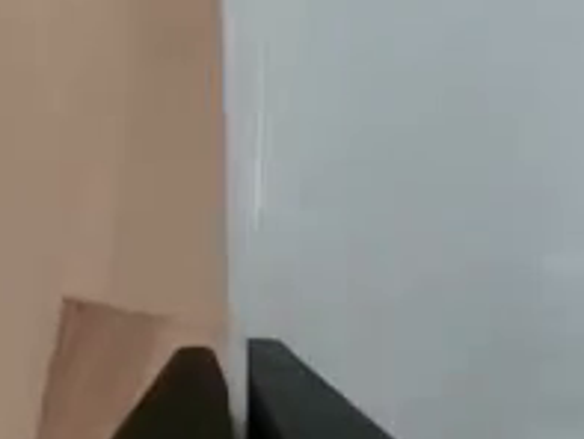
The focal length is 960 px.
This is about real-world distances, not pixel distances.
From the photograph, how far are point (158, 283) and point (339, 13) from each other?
0.046 m

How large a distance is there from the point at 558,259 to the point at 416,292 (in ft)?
0.062

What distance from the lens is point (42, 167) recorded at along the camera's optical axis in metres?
0.138

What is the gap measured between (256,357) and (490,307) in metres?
0.048

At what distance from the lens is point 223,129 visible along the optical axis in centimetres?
13.8

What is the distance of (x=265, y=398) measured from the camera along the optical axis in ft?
0.289

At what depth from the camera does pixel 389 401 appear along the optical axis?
0.454ft

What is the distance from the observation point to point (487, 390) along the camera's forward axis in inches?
5.44

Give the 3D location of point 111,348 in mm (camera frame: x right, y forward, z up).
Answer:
(-27, 140, -19)

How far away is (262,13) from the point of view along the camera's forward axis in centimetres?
13.6

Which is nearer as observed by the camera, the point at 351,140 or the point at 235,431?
the point at 235,431

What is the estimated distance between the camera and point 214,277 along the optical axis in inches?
5.47

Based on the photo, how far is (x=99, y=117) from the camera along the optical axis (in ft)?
0.452

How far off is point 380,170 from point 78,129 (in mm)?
44

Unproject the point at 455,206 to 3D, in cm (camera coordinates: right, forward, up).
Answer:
(2.1, 13.7, 0.2)

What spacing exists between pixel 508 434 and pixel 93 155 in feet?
0.229

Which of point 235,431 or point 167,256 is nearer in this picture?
point 235,431

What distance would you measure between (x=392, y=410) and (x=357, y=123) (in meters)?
0.040

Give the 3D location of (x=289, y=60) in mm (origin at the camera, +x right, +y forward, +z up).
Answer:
(-1, 136, 22)

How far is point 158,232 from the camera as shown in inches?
5.46
